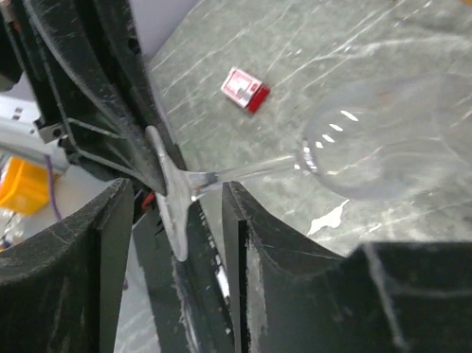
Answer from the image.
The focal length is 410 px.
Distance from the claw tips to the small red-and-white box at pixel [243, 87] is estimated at 37.9 centimeters.
